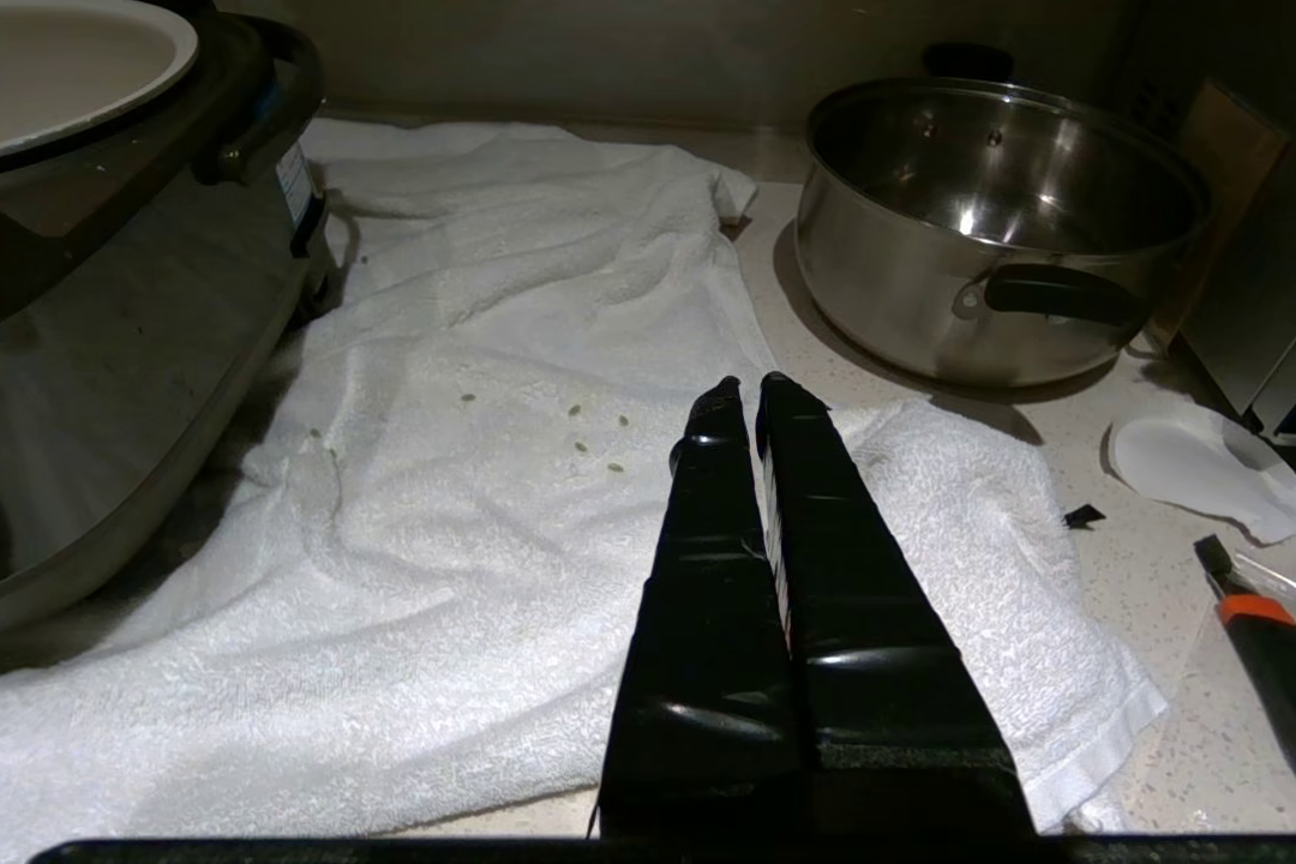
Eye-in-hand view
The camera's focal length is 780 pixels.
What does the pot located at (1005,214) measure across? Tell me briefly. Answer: 8 inches or so.
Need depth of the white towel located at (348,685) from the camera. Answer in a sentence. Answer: The camera is 12 inches from the white towel located at (348,685).
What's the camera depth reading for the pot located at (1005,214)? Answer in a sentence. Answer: It's about 23 inches away.
